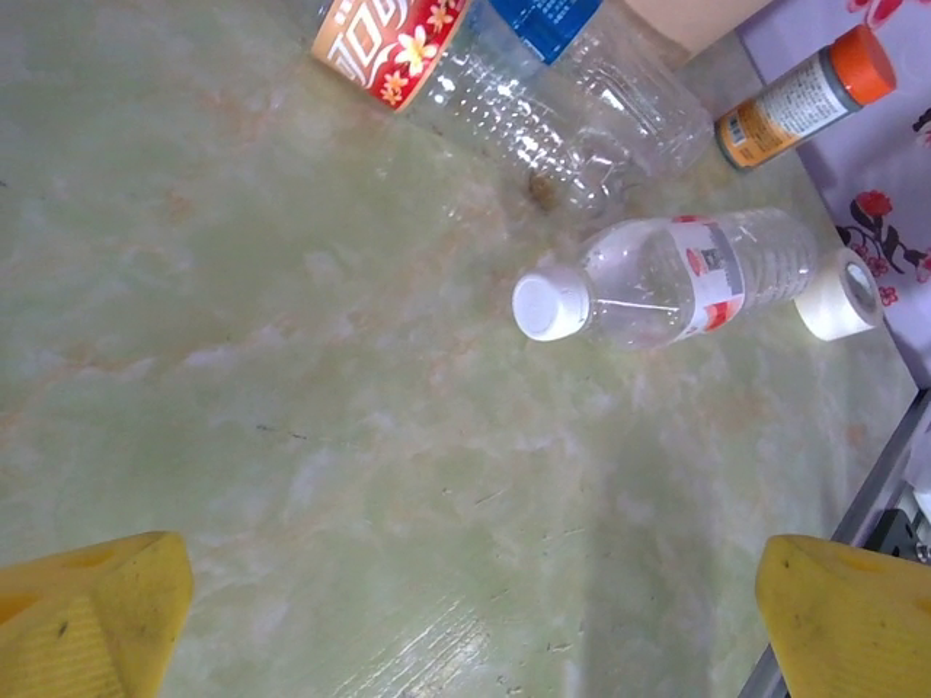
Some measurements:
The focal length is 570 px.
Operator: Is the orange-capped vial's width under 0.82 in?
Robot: Nope
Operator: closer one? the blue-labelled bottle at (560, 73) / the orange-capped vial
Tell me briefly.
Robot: The blue-labelled bottle is closest.
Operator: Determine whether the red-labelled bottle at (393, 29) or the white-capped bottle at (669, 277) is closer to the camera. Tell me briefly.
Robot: Closer: the red-labelled bottle
